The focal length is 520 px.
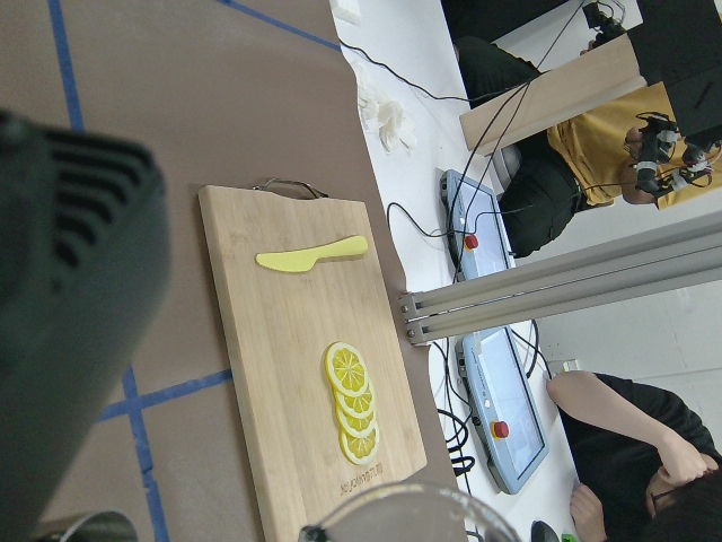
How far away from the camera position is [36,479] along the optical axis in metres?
0.081

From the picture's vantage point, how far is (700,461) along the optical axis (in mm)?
1088

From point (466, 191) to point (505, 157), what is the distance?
0.500 m

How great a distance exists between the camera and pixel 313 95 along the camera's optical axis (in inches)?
26.26

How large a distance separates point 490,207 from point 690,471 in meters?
0.693

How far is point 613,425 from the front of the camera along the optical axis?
45.64 inches

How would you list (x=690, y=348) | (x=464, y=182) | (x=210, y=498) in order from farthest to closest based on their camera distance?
(x=690, y=348), (x=464, y=182), (x=210, y=498)

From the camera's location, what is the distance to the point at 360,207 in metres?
0.650

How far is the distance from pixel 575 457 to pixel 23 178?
1.434m

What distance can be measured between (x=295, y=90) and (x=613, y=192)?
1.263 metres

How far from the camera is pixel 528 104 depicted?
3.935ft

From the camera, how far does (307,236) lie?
1.838ft

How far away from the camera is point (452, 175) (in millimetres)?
1110

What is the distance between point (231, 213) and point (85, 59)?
17.3 cm

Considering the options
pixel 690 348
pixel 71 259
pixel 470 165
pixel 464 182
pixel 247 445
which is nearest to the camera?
pixel 71 259

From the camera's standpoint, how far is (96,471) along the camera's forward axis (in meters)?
0.356

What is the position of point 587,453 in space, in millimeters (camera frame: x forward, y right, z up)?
(1279, 552, -452)

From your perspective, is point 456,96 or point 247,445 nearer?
point 247,445

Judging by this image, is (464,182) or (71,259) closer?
(71,259)

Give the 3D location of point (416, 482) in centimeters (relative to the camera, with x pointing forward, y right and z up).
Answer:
(61.7, 6.4, -25.2)

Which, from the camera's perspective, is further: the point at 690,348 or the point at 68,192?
the point at 690,348

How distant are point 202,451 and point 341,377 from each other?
0.158 metres

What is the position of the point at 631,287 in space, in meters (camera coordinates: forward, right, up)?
(0.525, 0.270, -0.018)
